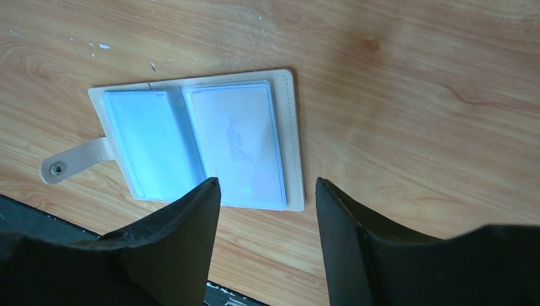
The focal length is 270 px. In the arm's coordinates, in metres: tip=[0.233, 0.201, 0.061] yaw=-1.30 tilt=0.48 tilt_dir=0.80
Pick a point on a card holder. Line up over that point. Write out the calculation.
Card holder: at (195, 129)
Where the gripper would land: (274, 151)
Error right in the image ≈ -0.058 m
Error up in the image ≈ 0.011 m
Image right, in the arm's axes = (cos(yaw), sin(yaw)) = (cos(-1.30), sin(-1.30)) = (0.267, -0.964)
Image up, in the arm's axes = (-sin(yaw), cos(yaw)) = (0.964, 0.267)
Move = error right * image right + error up * image up = -0.058 * (0.267, -0.964) + 0.011 * (0.964, 0.267) = (-0.005, 0.059) m
New position = tip + move = (0.233, 0.201) + (-0.005, 0.059) = (0.228, 0.260) m
Length of the move = sqrt((-0.005)^2 + 0.059^2) = 0.059 m
Lined up already (within 0.02 m)? 0.059 >= 0.02, so no
